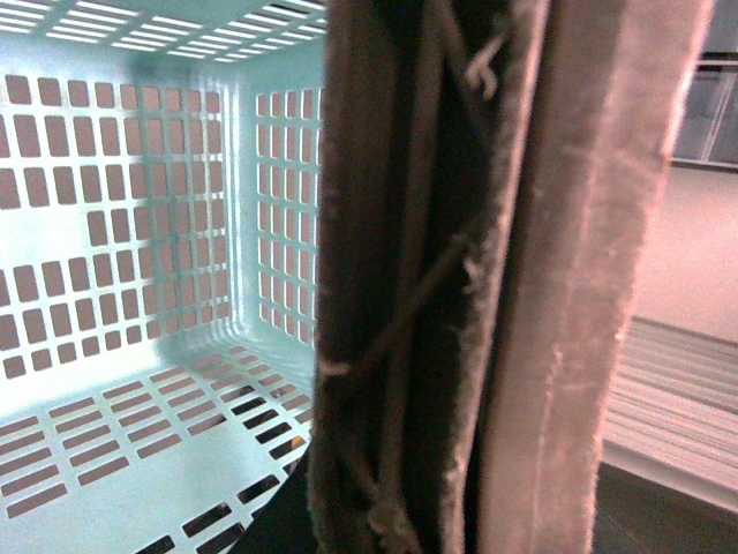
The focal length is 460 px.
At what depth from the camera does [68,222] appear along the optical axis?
26.9 cm

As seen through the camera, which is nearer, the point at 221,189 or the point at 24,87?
the point at 24,87

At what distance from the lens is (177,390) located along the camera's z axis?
0.305m

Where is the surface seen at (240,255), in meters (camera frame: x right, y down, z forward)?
(-0.098, -0.021, 0.351)

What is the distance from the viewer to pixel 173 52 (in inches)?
10.21

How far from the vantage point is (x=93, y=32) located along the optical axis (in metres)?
0.220

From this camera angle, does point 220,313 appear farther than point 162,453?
Yes

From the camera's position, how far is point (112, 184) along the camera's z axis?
279 millimetres

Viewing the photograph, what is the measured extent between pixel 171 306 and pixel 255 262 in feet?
0.223

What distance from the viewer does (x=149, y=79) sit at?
0.275m

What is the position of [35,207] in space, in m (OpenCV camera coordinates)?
(-0.187, -0.043, 0.256)

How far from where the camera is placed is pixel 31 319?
27.0cm

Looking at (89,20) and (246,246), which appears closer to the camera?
(89,20)

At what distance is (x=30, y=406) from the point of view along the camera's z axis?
28.0 centimetres

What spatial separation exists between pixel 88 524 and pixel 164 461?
44 mm

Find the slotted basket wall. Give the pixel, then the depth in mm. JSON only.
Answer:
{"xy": [138, 218], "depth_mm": 295}

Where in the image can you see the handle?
(461, 289)

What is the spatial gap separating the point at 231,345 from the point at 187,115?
16.6cm

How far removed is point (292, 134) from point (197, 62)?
0.071 m
